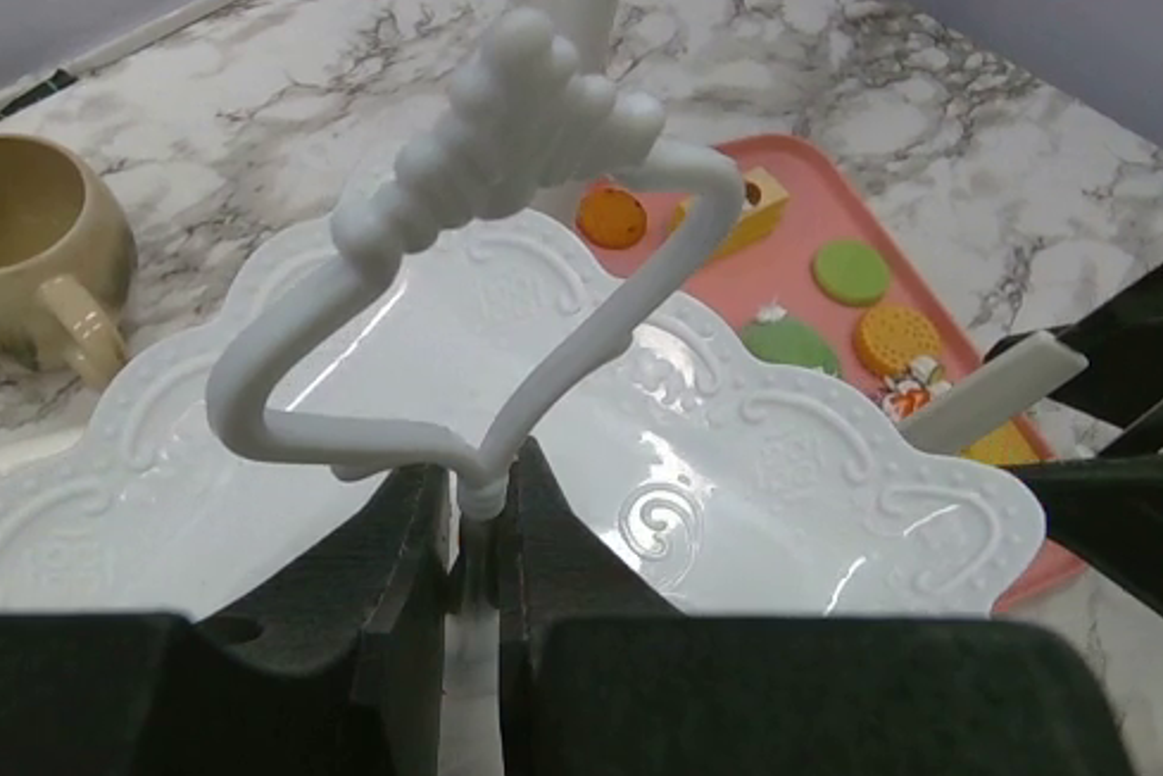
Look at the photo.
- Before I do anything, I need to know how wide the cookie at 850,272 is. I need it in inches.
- 1.8 inches
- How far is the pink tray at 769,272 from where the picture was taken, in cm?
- 54.1 centimeters
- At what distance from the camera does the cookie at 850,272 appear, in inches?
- 21.2 inches
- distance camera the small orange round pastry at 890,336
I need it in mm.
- 511 millimeters
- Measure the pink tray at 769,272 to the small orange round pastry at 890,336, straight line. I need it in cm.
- 7.6 centimeters
